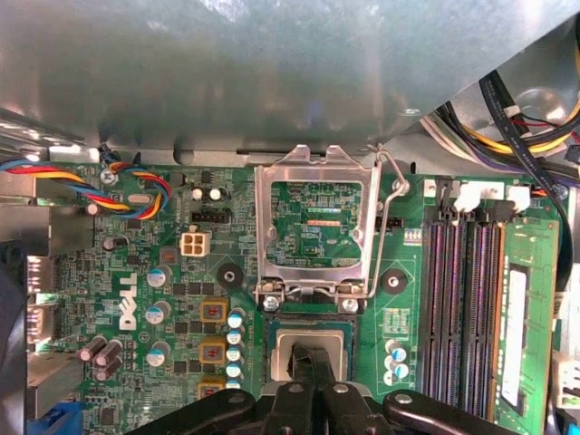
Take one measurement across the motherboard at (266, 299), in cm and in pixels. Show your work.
Physical size ≈ 21.3 cm
Endpoints: (34, 299), (552, 300)
Apparent size = √((552 − 34)² + (300 − 299)²) = 518 px
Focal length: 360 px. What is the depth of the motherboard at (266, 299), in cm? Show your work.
Depth = focal length × physical size / apparent size = 360 × 21.3 / 518 = 14.8 cm
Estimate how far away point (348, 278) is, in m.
0.159
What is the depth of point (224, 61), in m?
0.065
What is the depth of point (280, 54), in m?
0.062
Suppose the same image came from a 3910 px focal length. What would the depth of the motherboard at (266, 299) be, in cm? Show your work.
Depth = focal length × physical size / apparent size = 3910 × 21.3 / 518 = 160.8 cm
